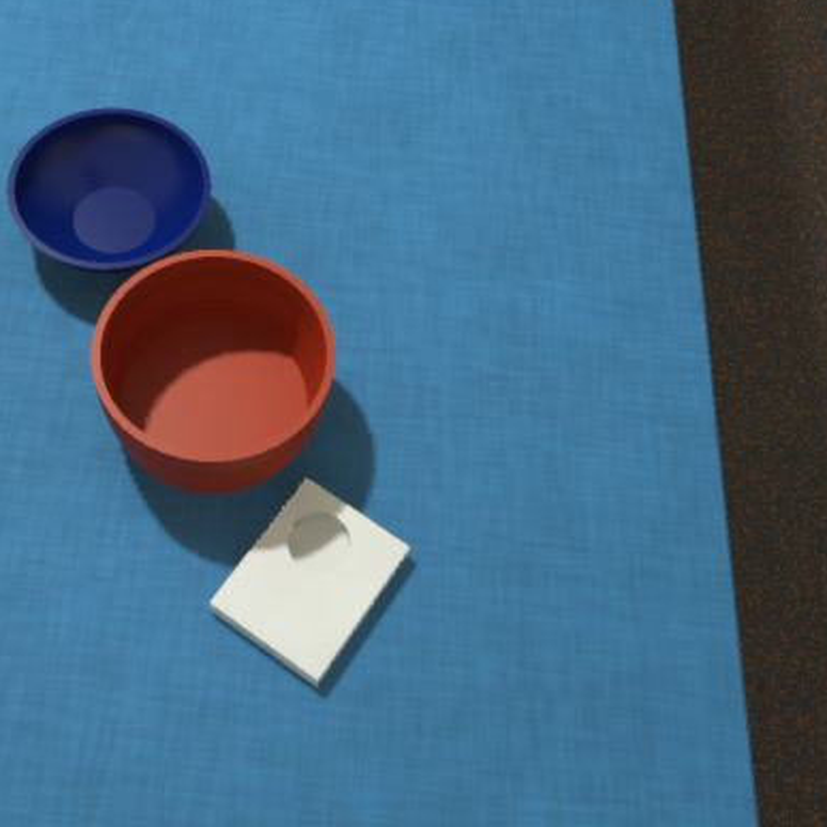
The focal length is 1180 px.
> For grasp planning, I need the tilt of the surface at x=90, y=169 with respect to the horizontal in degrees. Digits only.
38
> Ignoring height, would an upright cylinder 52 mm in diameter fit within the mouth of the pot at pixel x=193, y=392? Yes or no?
Yes
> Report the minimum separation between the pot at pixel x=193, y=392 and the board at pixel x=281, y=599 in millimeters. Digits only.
10
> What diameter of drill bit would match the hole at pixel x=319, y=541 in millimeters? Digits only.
27
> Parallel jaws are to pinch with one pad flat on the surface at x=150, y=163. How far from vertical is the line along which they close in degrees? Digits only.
42
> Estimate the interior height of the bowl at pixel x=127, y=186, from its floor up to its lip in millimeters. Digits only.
28
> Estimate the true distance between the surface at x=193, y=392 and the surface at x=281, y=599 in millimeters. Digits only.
105
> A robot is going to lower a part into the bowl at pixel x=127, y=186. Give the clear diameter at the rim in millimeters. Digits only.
88
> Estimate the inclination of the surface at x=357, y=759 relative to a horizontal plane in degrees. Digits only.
0
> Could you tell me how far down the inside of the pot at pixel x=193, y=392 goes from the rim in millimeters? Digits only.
46
